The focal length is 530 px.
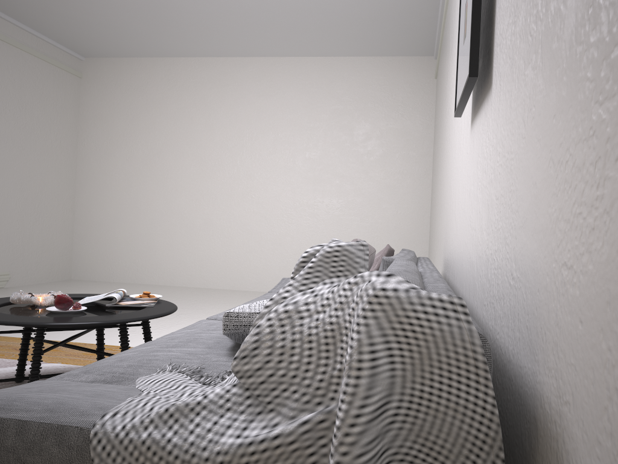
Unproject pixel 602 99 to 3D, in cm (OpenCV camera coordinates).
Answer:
(32, -16, 64)

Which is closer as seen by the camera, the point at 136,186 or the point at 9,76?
the point at 9,76

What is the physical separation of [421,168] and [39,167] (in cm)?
499

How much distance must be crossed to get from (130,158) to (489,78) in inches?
269

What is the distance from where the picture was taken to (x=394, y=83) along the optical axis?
7.06m

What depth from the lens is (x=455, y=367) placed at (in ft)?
2.75

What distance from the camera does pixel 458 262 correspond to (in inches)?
97.9

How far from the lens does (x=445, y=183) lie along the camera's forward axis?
382 cm

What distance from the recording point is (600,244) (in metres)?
0.62

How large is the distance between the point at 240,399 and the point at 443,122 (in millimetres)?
4013

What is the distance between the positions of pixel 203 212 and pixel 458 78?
5839mm

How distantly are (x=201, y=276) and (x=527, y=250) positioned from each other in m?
6.82

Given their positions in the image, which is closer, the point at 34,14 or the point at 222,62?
the point at 34,14

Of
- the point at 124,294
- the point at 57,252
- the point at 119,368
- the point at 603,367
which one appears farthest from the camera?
the point at 57,252

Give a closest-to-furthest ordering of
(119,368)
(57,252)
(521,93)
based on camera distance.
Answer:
(521,93), (119,368), (57,252)

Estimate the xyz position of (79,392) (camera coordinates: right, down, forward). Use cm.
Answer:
(-53, 34, 112)

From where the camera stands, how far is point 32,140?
6832 mm

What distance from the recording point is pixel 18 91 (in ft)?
21.5

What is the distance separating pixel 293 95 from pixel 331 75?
57cm

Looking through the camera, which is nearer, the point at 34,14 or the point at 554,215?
the point at 554,215

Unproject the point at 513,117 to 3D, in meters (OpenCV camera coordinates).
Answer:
(0.42, -0.26, 1.22)

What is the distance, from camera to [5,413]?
0.95 m

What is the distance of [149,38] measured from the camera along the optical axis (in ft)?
22.4
